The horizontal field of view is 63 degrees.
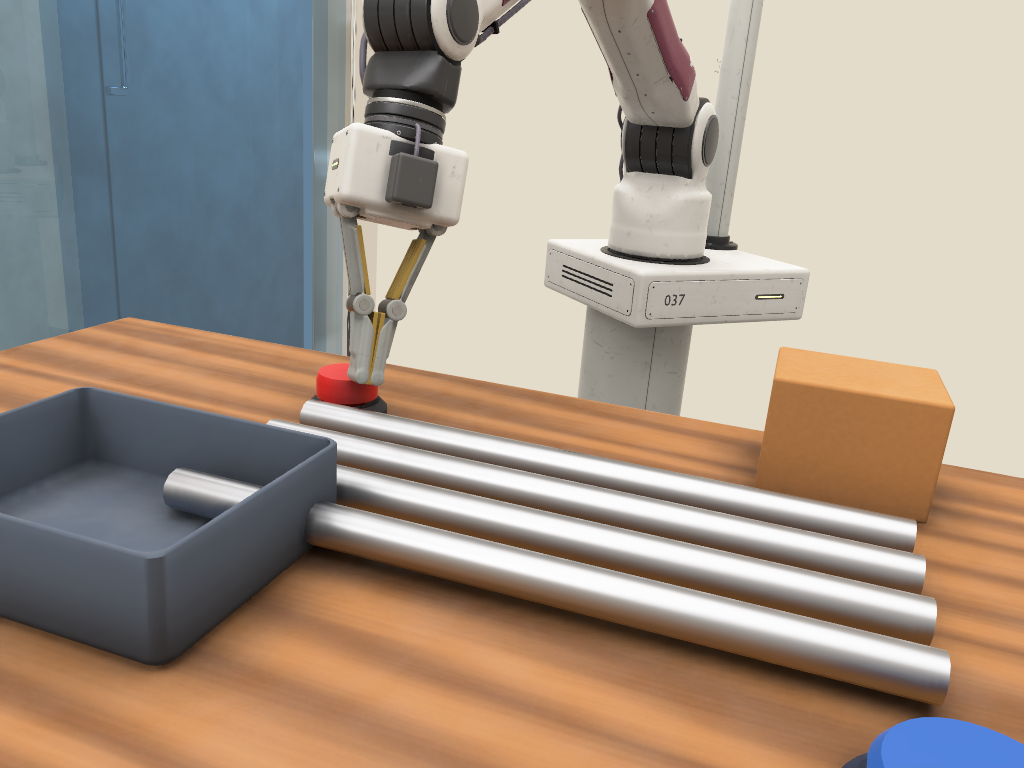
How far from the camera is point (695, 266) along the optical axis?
1217 mm

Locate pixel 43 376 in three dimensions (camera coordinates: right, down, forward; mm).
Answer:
(-421, -7, 756)

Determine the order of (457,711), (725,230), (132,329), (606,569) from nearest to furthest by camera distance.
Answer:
(457,711) → (606,569) → (132,329) → (725,230)

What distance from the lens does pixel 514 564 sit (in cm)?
45.1

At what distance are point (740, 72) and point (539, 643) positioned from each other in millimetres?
1143

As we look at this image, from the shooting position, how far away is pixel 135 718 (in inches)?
14.15

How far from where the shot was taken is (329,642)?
0.419 meters

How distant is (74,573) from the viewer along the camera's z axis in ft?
1.273

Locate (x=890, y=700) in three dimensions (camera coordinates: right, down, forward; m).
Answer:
(0.184, 0.154, 0.409)

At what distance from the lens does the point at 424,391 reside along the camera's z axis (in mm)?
795

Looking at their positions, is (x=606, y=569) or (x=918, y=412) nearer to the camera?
(x=606, y=569)

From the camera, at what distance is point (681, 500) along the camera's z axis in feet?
1.854

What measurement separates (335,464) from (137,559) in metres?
0.152

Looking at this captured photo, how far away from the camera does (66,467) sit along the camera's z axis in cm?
56.5

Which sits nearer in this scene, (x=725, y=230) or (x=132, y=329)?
(x=132, y=329)

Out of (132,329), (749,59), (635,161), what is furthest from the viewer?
(749,59)

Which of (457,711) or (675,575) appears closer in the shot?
(457,711)

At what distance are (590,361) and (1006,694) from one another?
933 mm

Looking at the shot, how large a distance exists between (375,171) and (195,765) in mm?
429

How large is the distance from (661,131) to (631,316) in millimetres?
266

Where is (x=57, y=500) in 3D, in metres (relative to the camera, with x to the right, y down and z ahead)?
(-0.286, 0.073, 0.530)

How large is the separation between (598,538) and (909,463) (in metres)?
0.253

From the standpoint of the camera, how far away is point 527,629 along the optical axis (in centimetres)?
44.2
